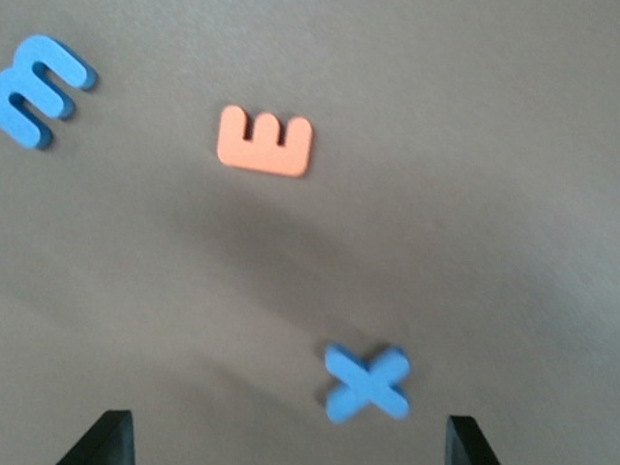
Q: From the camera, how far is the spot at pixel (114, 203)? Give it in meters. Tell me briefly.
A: The distance from the camera to the spot at pixel (114, 203) is 0.201 m.
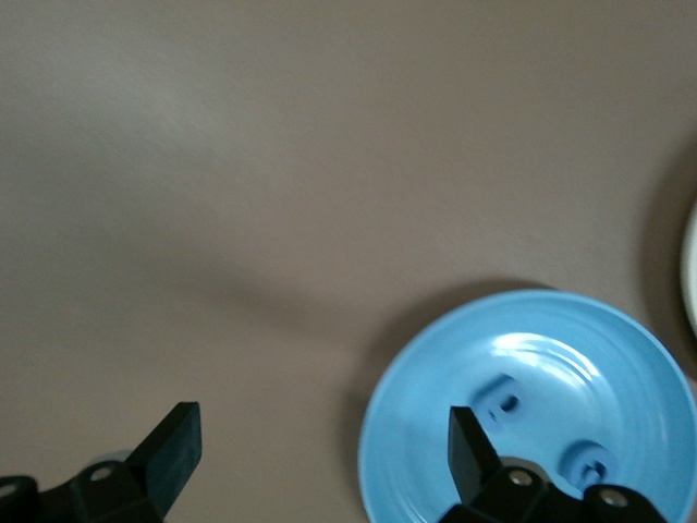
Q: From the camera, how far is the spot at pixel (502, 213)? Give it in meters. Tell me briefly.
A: The distance from the camera to the spot at pixel (502, 213) is 0.252 m.
